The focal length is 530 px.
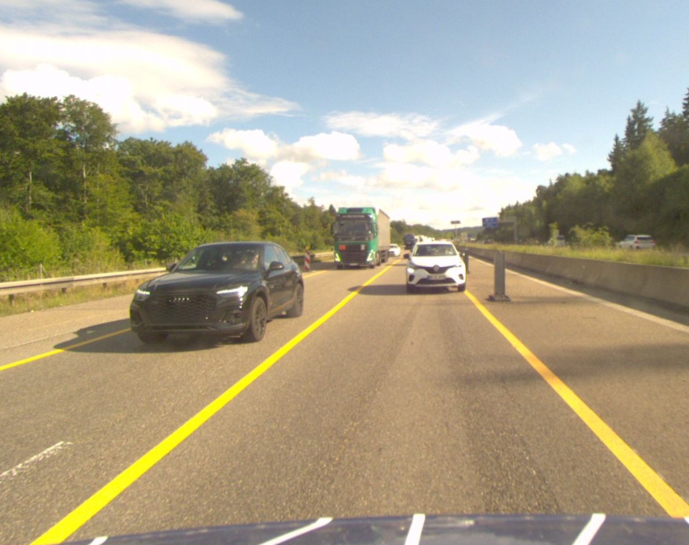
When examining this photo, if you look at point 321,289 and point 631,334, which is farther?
point 321,289

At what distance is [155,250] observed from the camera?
40076 millimetres

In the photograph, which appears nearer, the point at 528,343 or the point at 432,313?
the point at 528,343

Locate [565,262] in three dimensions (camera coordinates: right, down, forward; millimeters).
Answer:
(8948, -377, 20121)

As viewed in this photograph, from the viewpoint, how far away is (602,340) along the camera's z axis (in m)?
8.14

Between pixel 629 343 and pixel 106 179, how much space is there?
284 feet

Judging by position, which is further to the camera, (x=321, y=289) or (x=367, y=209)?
(x=367, y=209)

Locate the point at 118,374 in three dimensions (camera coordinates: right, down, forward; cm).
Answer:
(-292, 135, 769)

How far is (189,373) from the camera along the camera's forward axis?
7510mm

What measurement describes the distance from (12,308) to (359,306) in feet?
28.7

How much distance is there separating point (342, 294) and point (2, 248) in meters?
16.4

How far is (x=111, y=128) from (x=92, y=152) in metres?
4.80

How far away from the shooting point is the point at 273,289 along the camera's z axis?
32.2ft

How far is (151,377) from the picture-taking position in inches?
294

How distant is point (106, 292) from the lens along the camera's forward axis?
62.1 ft

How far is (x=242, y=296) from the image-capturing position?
27.9 feet

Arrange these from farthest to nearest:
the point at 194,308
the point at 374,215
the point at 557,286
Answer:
the point at 374,215 > the point at 557,286 > the point at 194,308

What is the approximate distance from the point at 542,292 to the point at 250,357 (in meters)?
10.7

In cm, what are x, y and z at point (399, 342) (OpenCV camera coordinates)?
(99, 116, 885)

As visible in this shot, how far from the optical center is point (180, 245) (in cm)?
3957

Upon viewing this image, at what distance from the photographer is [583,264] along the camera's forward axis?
58.4ft

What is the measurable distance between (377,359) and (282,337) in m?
2.71

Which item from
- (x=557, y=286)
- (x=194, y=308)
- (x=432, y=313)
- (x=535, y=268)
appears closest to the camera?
(x=194, y=308)
